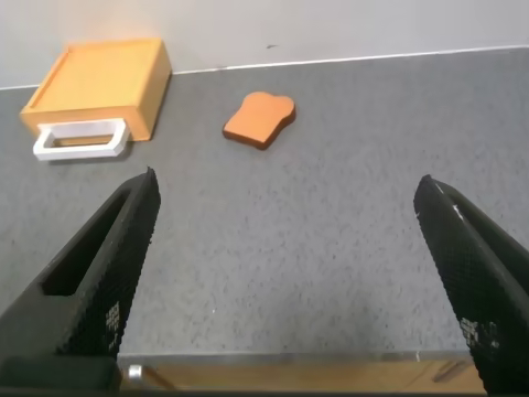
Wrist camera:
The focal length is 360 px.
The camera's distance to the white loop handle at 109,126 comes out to 582 mm.
